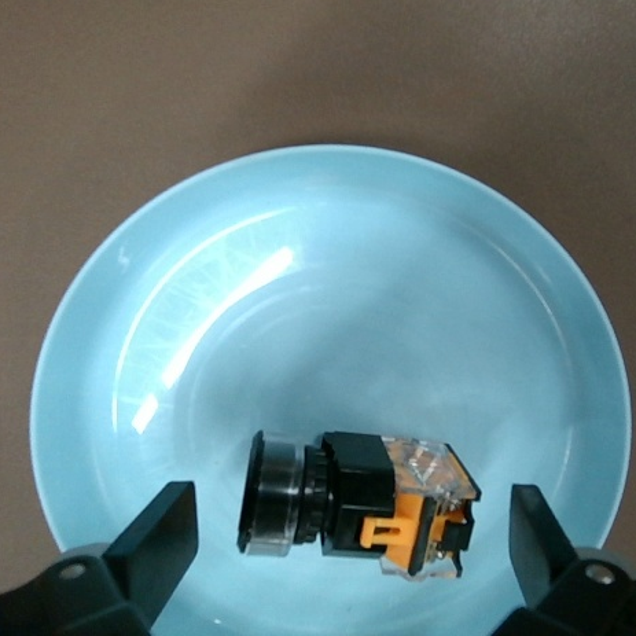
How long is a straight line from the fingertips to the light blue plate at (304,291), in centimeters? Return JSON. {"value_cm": 7}
